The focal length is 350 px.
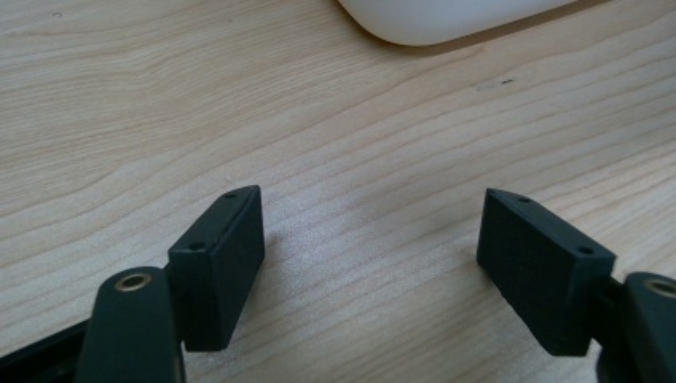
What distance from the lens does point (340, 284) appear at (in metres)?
0.10

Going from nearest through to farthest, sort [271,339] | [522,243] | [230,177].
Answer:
[522,243]
[271,339]
[230,177]

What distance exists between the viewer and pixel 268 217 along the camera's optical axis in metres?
0.11

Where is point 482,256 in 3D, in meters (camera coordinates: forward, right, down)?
(0.104, 0.043, 0.019)

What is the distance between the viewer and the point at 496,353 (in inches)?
3.70

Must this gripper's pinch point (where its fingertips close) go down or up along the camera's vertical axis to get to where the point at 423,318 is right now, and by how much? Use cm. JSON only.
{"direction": "down", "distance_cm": 2.9}

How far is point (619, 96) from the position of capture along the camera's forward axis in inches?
5.53

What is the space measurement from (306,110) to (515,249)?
9.0 centimetres

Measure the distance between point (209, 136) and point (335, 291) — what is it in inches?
2.89

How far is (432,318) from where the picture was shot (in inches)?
3.88

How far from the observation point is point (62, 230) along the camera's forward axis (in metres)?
0.11

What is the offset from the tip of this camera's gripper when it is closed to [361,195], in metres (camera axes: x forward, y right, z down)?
(0.004, -0.002, -0.006)

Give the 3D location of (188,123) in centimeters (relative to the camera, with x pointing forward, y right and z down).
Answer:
(13.1, -5.7, -2.6)

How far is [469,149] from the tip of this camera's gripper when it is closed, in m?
0.05

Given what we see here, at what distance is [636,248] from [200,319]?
12.8 centimetres

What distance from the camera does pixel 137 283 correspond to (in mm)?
64

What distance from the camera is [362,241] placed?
0.11 meters

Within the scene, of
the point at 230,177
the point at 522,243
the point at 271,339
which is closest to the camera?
the point at 522,243

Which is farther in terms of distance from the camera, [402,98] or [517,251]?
[402,98]

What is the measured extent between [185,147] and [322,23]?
87 millimetres

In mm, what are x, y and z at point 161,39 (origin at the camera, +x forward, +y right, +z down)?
(155, -79, -69)

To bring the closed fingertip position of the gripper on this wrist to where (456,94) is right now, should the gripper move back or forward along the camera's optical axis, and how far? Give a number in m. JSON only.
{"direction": "forward", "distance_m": 0.027}

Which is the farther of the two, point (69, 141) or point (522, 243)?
point (69, 141)

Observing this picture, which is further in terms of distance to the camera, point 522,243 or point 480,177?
point 480,177

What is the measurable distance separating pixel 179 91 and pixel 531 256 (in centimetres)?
13.5

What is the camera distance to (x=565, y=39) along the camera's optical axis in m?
0.16

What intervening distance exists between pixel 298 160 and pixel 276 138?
0.044 ft
